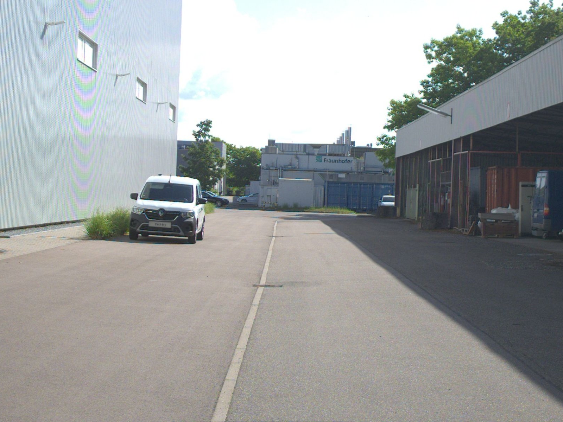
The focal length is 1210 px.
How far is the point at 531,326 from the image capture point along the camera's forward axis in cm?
1397

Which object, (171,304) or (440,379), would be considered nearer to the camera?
(440,379)

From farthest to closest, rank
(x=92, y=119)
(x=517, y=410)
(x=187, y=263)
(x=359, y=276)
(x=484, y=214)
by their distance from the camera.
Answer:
1. (x=484, y=214)
2. (x=92, y=119)
3. (x=187, y=263)
4. (x=359, y=276)
5. (x=517, y=410)

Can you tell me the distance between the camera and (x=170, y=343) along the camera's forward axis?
38.6 ft

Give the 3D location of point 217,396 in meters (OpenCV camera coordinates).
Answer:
(-0.47, 1.37, 8.94)

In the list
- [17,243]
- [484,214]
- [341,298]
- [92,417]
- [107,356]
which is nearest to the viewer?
[92,417]

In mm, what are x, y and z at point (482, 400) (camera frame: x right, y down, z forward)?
(1510, 1411, 9058)

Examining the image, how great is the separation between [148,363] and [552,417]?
359cm

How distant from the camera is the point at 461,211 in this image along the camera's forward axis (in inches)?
2037

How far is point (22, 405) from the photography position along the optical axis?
810 centimetres

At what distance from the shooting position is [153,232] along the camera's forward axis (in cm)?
3231

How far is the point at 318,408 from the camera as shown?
8592mm

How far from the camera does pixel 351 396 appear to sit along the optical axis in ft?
30.0

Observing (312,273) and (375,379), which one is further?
(312,273)

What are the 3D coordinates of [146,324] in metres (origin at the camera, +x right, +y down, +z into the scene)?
(-1.50, 1.25, 13.40)

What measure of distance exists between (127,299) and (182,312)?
4.38 ft

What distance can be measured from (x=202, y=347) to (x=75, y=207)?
28.3m

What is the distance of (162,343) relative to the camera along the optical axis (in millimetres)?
11701

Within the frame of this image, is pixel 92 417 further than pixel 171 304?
No

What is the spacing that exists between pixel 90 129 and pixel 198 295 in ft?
82.3

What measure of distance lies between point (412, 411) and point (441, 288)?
10.8 meters

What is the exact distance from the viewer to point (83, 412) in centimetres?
797

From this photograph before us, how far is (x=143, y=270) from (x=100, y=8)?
22.9m
